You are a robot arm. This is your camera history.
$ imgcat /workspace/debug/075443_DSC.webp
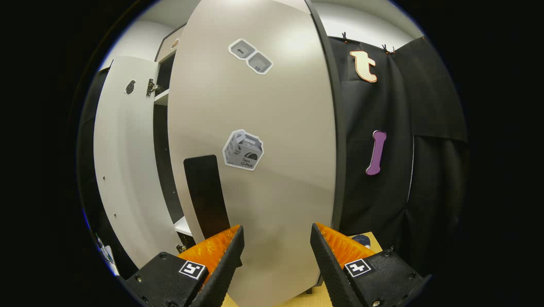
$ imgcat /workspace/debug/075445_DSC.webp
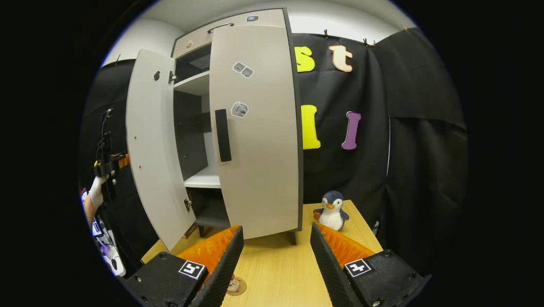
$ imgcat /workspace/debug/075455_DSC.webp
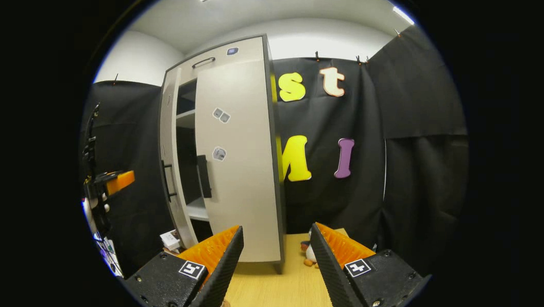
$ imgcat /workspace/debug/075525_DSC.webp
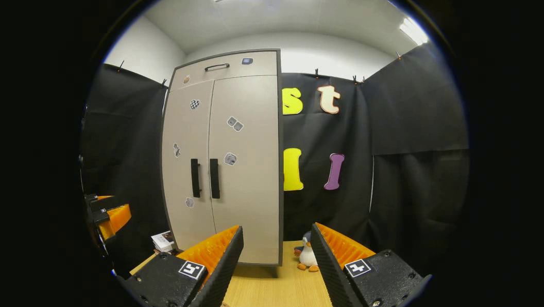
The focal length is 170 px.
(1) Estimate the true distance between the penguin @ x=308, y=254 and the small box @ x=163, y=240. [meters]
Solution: about 0.725m
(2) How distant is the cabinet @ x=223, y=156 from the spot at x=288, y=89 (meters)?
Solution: about 0.851m
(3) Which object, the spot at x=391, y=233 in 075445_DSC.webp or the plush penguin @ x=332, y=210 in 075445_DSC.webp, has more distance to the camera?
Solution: the spot at x=391, y=233 in 075445_DSC.webp
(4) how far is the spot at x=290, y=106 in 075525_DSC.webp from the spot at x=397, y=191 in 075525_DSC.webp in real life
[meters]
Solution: about 1.013m
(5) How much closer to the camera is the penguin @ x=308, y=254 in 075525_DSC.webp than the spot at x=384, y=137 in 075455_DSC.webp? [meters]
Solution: 0.421m
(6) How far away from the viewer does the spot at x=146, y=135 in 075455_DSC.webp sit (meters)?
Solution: about 1.046m
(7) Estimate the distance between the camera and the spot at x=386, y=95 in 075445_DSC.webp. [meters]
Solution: about 0.958m
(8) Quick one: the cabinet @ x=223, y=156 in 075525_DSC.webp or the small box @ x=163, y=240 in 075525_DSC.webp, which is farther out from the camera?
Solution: the small box
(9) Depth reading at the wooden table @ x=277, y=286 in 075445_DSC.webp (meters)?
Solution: about 0.360m
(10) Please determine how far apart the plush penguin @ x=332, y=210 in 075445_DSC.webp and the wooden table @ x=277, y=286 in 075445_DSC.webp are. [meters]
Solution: about 0.401m
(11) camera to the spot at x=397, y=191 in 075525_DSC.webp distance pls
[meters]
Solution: about 0.868m
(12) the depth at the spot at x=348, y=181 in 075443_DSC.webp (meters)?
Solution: about 0.776m
